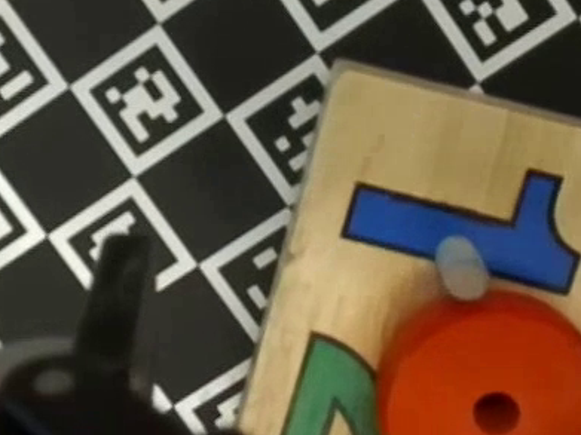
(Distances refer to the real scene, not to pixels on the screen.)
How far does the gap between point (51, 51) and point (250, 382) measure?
0.222 ft

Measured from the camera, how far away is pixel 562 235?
18.2 centimetres

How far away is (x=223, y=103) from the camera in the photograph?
19.1 centimetres

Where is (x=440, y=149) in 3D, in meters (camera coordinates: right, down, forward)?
(0.024, -0.011, 0.178)

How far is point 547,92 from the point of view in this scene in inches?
7.42

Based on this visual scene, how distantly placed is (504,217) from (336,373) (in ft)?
0.127

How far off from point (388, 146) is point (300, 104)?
0.021 metres

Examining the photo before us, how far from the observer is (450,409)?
18.0cm

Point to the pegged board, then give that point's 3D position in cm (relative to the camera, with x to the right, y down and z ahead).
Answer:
(465, 126), at (2.8, -1.5, 17.7)

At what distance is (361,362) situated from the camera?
0.617 ft

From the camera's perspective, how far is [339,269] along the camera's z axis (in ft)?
0.602

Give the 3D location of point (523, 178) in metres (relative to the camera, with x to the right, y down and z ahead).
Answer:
(0.038, -0.007, 0.179)

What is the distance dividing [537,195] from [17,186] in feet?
0.301

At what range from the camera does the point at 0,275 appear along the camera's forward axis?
0.662 feet

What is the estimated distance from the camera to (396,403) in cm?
18.0
